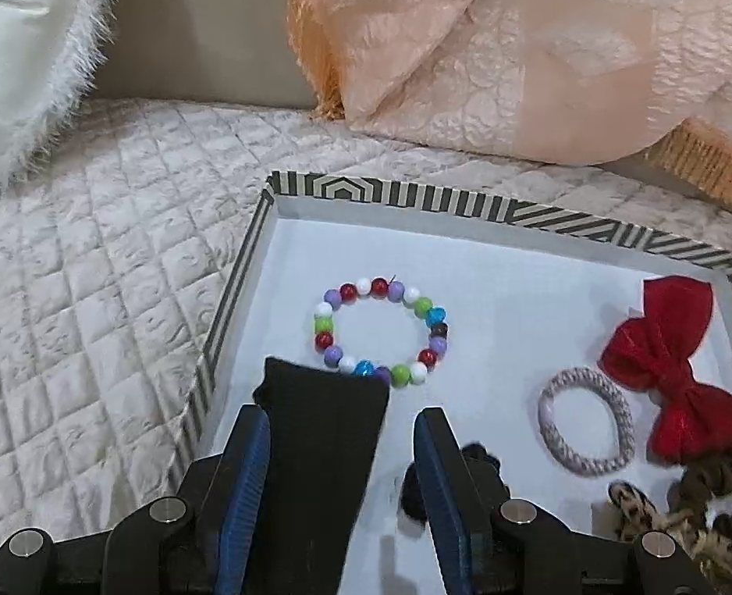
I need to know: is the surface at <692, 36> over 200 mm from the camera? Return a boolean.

true

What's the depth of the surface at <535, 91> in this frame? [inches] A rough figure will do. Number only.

12

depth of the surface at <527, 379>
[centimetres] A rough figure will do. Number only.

24

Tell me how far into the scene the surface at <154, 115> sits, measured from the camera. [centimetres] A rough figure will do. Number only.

39

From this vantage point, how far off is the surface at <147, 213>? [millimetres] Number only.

304

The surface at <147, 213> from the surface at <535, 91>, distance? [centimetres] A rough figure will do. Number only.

29

